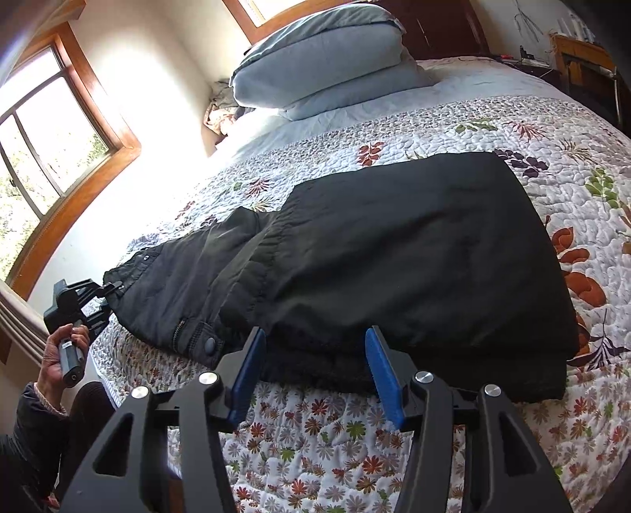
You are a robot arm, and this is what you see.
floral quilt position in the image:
(x=316, y=442)
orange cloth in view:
False
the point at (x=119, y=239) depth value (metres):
1.138
